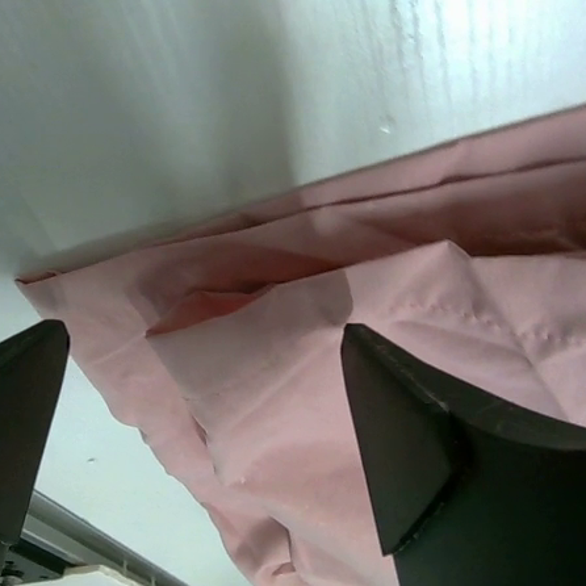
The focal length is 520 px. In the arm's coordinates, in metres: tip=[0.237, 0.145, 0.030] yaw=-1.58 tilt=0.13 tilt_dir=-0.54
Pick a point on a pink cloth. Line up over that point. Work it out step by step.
Pink cloth: at (547, 291)
Where the gripper would land: (201, 333)
Gap right in the picture: about 0.087 m
Gap up in the picture: about 0.024 m
Picture right, in the arm's axes = (cos(yaw), sin(yaw)) = (cos(-1.58), sin(-1.58)) = (-0.009, -1.000)
Picture up, in the arm's axes = (-sin(yaw), cos(yaw)) = (1.000, -0.009)
Move = gap right * picture right + gap up * picture up = 0.087 * (-0.009, -1.000) + 0.024 * (1.000, -0.009) = (0.023, -0.087) m
New position = tip + move = (0.237, 0.145) + (0.023, -0.087) = (0.260, 0.058) m
Distance to move = sqrt(0.023^2 + (-0.087)^2) = 0.090 m
Already lined up (within 0.02 m)? 0.090 >= 0.02, so no
